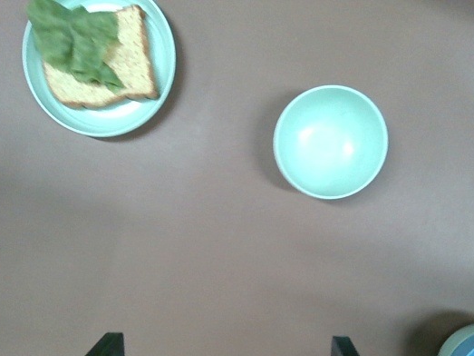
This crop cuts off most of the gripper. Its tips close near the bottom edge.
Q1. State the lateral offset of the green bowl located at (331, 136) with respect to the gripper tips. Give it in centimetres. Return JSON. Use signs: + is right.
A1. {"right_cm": 11.7}

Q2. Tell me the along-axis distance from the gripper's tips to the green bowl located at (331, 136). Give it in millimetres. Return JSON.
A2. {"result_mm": 317}

